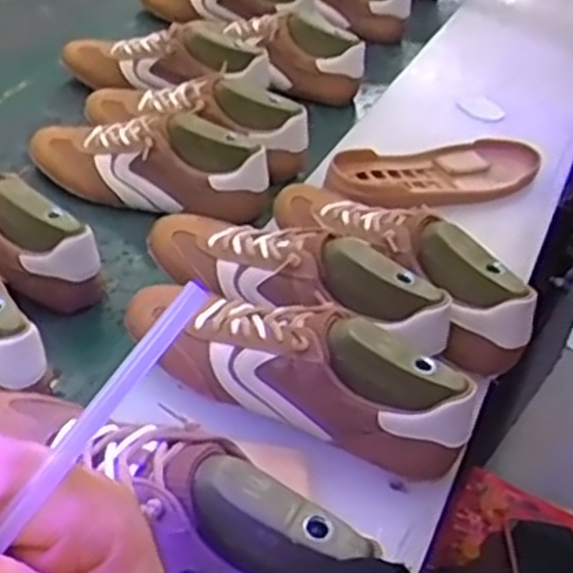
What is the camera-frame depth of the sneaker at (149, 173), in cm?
91.5
